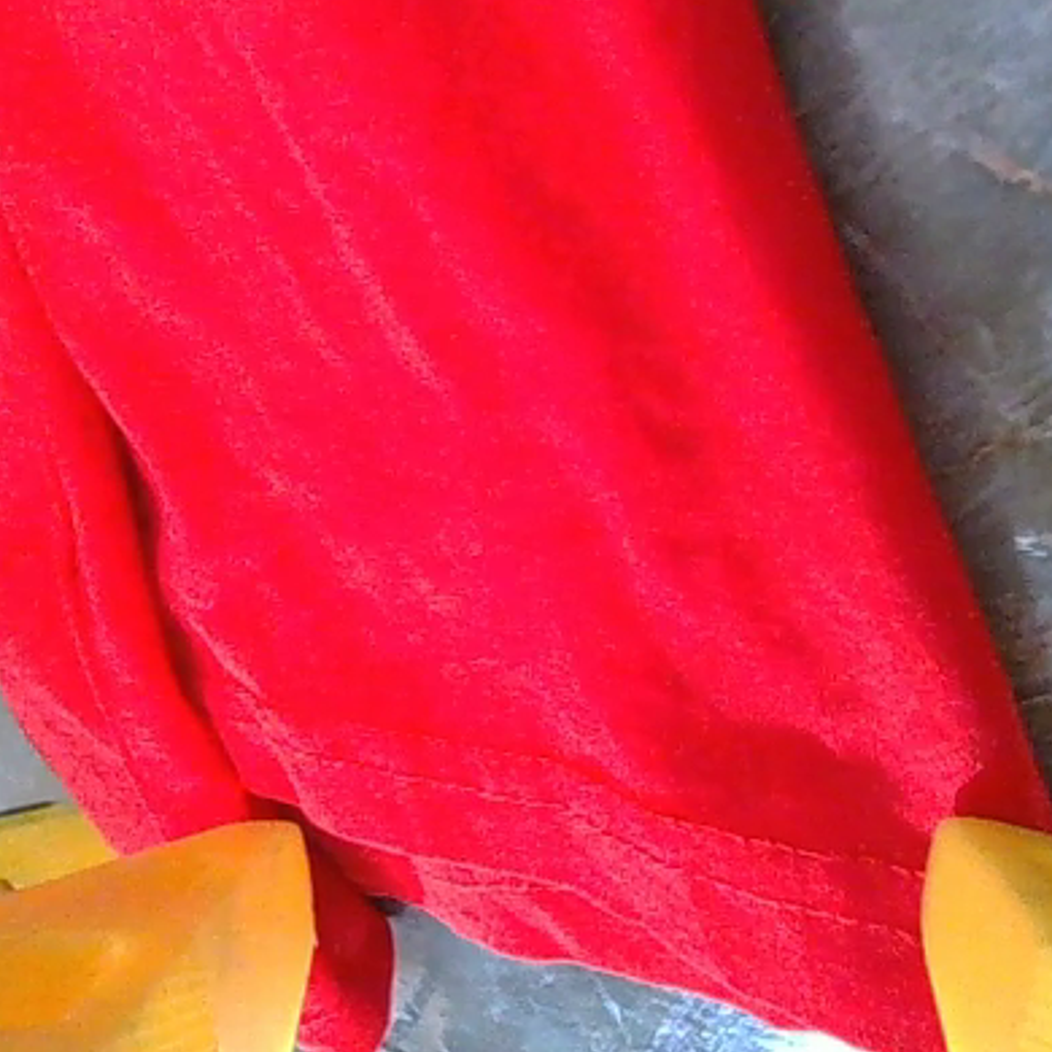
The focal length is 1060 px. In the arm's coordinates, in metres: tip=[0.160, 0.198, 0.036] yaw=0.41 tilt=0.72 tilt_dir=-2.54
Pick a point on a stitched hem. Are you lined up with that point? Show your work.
Stitched hem: at (629, 832)
Where the gripper would land if lowered vertically: (726, 757)
Error right in the image ~ -0.010 m
Error up in the image ~ -0.018 m
Image right, in the arm's axes = (cos(yaw), sin(yaw)) = (cos(0.41), sin(0.41)) = (0.917, 0.399)
Image up, in the arm's axes = (-sin(yaw), cos(yaw)) = (-0.399, 0.917)
Move = error right * image right + error up * image up = -0.010 * (0.917, 0.399) + (-0.018) * (-0.399, 0.917) = (-0.002, -0.020) m
Target = tip + move = (0.160, 0.198) + (-0.002, -0.020) = (0.158, 0.178) m
Length of the move = sqrt((-0.002)**2 + (-0.020)**2) = 0.02010 m
Lined up (within 0.02 m)? 0.02010 >= 0.02, so no
